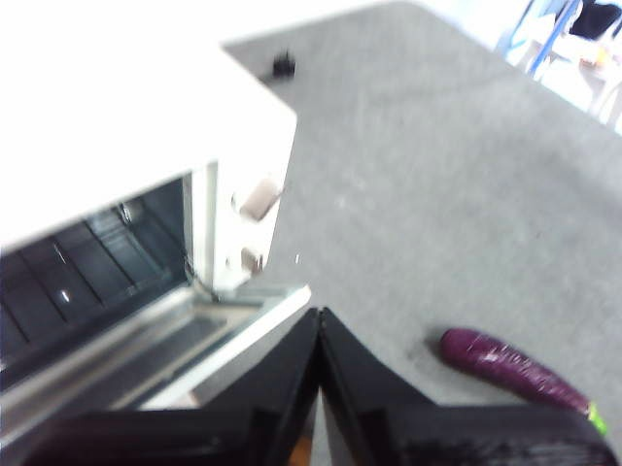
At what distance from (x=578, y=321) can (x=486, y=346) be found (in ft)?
0.518

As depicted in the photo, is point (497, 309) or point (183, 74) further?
point (497, 309)

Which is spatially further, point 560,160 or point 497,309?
point 560,160

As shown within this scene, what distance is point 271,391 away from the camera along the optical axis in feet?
0.274

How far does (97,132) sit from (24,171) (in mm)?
43

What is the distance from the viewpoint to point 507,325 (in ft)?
1.574

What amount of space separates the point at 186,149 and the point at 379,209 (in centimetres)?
33.6

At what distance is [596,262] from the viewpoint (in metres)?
0.567

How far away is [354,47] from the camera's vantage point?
2.555 feet

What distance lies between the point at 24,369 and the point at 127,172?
160mm

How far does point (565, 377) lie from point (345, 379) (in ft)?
1.508

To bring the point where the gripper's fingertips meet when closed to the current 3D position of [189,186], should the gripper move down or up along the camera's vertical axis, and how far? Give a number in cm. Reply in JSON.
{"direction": "up", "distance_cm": 5.7}

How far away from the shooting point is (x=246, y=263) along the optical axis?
0.370m

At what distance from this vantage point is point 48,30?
289 millimetres

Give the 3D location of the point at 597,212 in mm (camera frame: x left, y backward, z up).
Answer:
(-396, -631, 31)

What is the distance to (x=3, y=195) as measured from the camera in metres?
0.208

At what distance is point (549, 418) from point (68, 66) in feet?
1.016

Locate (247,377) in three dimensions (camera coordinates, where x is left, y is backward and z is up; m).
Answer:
(0.014, -0.089, -0.029)

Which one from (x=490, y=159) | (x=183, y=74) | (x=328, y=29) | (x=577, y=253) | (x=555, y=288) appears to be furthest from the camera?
(x=328, y=29)

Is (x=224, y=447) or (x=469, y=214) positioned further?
(x=469, y=214)

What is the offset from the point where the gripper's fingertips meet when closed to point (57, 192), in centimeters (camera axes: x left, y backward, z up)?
(12.7, -9.1, 4.9)

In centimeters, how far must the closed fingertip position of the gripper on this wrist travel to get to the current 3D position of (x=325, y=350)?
1.7

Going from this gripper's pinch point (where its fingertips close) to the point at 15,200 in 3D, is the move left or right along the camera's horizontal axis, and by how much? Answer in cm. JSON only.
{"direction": "left", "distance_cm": 14.3}

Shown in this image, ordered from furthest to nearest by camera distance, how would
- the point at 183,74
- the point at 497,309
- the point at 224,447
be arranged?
the point at 497,309 > the point at 183,74 > the point at 224,447

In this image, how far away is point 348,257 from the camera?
0.492 metres

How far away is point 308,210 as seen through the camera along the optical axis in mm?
525

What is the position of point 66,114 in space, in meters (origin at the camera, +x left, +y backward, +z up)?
(0.140, -0.247, 0.067)
